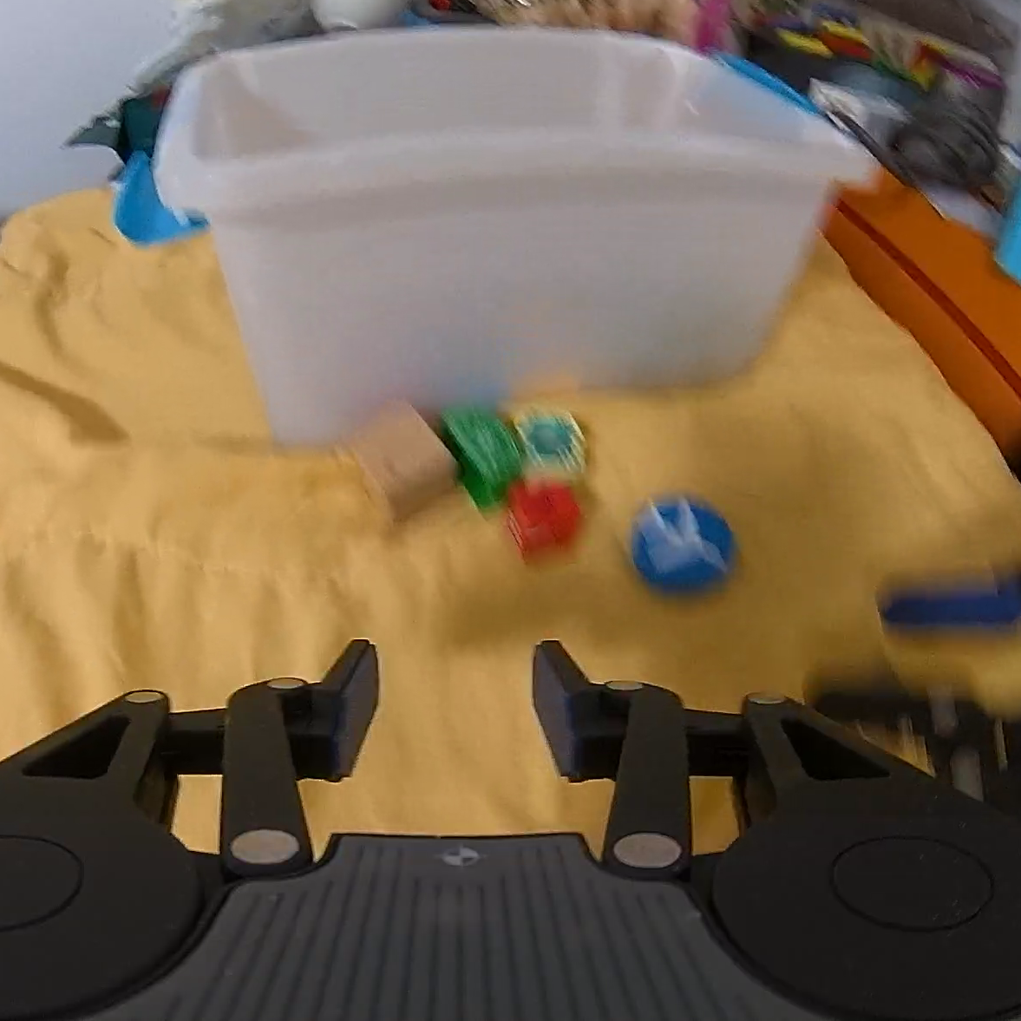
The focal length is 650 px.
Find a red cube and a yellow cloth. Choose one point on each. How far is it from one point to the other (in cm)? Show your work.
Red cube: at (543, 509), depth ≈ 21.8 cm
Yellow cloth: at (75, 521), depth ≈ 22.0 cm
Offset in the image plane ≈ 17.6 cm
Depth offset = 22.0 - 21.8 = 0.2 cm
Total distance = √(offset in the image plane² + depth offset²) = √(17.6² + 0.2²) = 17.6 cm
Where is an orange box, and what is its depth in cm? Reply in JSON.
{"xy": [953, 291], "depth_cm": 28.9}
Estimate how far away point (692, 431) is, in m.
0.27
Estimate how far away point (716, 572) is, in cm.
21.4
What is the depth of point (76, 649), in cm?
19.1
